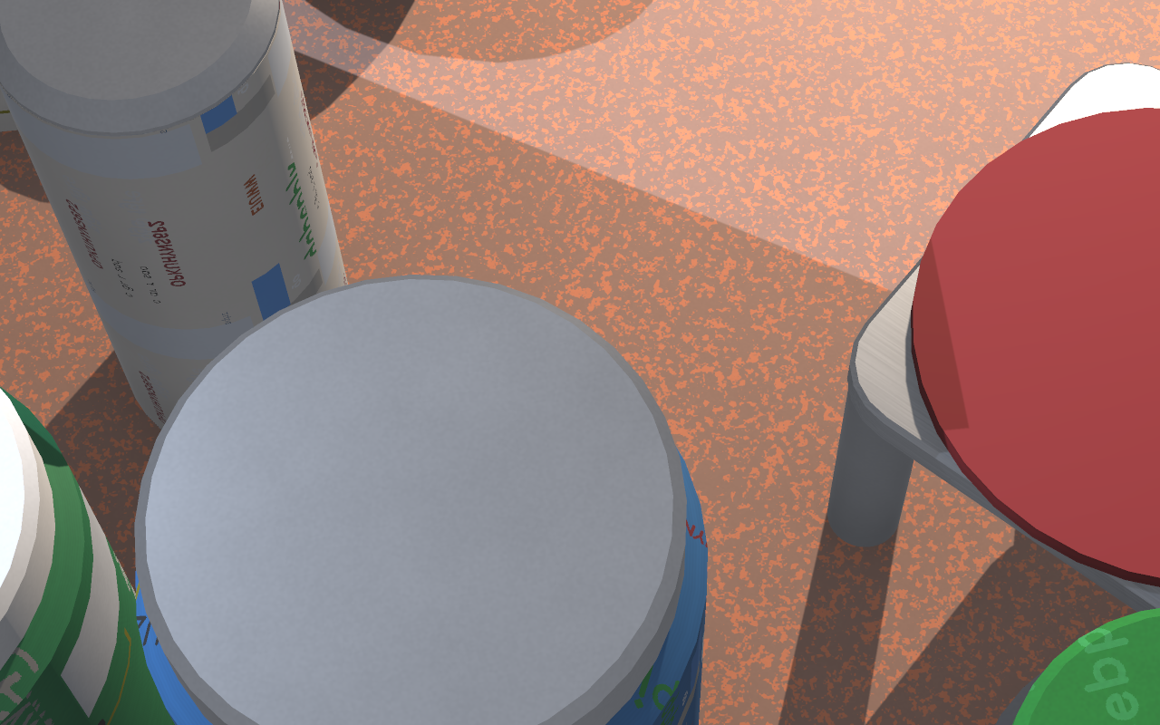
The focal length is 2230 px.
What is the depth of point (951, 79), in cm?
54.3
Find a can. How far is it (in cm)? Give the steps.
Pixel: (173, 170)
Opposite edges: (57, 220), (318, 159)
Size in the image = sqrt((318 - 57)^2 + (220 - 159)^2) = 268 px
Actual size: about 5.1 cm
Distance = focal length * actual size / size in the image = 2230 * 5.1 / 268 = 42.4 cm
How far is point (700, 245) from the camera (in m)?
0.522
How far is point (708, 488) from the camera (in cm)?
49.3
